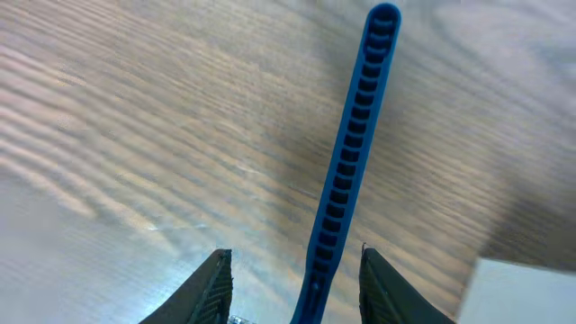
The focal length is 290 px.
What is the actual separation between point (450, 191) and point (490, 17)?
0.150m

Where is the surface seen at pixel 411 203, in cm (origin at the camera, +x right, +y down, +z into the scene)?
(8.4, 2.8, 20.1)

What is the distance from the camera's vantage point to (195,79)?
0.690 feet

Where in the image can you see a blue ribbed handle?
(351,162)

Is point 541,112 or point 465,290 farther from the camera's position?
point 541,112

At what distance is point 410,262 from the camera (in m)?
0.194

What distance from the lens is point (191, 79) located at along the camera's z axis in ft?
0.690

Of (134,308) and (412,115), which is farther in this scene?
(412,115)

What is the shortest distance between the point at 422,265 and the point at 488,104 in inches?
5.17

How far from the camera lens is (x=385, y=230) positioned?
7.74 inches

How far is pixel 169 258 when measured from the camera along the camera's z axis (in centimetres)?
18.5

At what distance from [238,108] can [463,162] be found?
0.166 meters

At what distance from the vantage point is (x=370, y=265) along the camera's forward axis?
0.272 feet

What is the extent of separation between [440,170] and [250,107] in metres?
0.143

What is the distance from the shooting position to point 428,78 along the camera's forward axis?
221mm

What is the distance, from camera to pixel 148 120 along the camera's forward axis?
203mm

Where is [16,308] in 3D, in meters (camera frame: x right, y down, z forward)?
(-0.165, 0.087, 0.175)
